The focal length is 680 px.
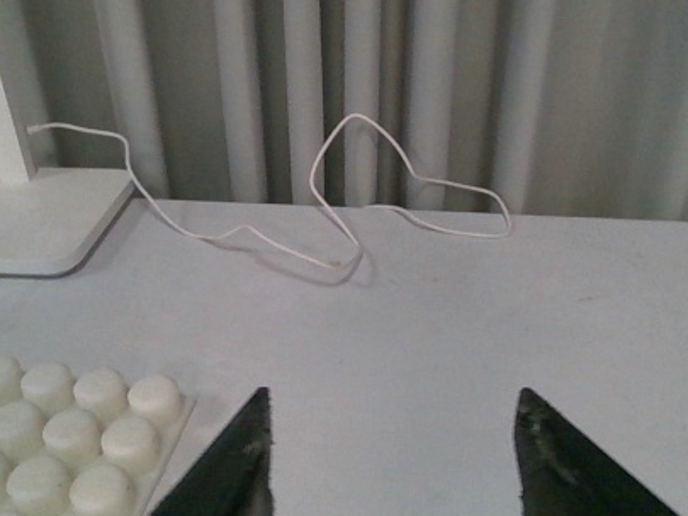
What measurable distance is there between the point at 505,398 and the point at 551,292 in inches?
4.68

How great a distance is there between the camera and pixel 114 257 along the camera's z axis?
0.518 meters

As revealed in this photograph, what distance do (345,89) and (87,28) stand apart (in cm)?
24.0

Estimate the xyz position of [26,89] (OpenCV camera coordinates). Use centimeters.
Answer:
(-28.1, -14.9, 58.6)

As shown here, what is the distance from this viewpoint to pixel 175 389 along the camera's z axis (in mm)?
363

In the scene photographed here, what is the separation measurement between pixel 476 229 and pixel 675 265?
15.0cm

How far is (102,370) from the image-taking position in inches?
14.62

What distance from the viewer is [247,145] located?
60.6 centimetres

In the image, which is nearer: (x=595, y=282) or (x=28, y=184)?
(x=595, y=282)

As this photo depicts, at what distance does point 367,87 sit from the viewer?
553 mm

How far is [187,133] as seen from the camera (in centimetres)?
63.2

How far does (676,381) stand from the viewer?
40.0 centimetres

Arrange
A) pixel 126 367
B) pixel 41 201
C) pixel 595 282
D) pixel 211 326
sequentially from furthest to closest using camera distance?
pixel 41 201, pixel 595 282, pixel 211 326, pixel 126 367

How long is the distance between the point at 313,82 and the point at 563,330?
0.281 meters

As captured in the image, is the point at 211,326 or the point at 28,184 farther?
the point at 28,184

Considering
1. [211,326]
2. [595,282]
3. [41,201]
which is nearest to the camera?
[211,326]

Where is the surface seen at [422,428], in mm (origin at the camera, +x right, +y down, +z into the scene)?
(42, 93, 370)

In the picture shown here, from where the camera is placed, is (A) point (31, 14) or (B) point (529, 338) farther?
(A) point (31, 14)

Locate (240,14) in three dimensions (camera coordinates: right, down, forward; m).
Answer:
(-0.085, -0.199, 0.546)

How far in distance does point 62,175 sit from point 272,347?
0.305 meters

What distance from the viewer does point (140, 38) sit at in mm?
568

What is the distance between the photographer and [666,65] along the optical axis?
562 mm

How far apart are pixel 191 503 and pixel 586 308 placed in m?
0.430
